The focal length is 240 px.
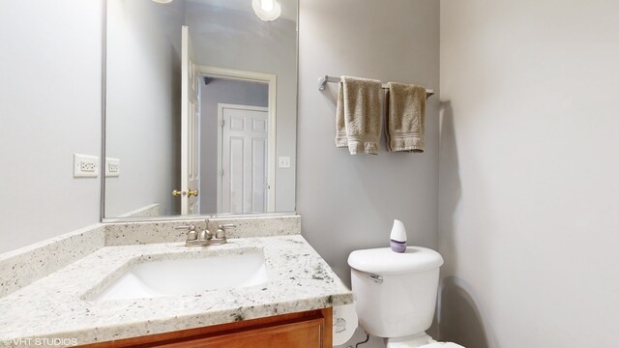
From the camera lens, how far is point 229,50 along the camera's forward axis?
1.11 metres

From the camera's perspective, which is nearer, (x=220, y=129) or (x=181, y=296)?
(x=181, y=296)

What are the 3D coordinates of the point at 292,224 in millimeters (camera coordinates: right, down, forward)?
(-78, 234, 1104)

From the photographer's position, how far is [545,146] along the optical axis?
89cm

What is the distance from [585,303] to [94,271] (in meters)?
1.52

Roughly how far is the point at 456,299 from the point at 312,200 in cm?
93

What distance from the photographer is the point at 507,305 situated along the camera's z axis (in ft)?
3.33

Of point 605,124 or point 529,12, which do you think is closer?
point 605,124

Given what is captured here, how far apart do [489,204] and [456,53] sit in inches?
31.9

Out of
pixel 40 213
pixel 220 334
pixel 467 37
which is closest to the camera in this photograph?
pixel 220 334

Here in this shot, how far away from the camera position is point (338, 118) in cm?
116

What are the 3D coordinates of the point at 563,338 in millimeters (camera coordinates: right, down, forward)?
(880, 572, 829)

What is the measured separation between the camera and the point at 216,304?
0.50 meters

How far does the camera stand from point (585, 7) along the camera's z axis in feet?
2.59

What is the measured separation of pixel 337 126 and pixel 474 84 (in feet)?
2.32

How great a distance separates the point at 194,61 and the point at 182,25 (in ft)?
0.57

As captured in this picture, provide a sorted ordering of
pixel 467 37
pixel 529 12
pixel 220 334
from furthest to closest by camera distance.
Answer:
pixel 467 37
pixel 529 12
pixel 220 334

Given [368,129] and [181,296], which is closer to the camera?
[181,296]

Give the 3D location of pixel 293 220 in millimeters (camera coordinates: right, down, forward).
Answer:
(-74, 217, 1106)

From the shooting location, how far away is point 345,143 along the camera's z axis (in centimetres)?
115

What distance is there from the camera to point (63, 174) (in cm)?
72

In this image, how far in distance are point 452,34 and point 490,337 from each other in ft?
5.01

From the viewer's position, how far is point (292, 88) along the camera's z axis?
117 centimetres
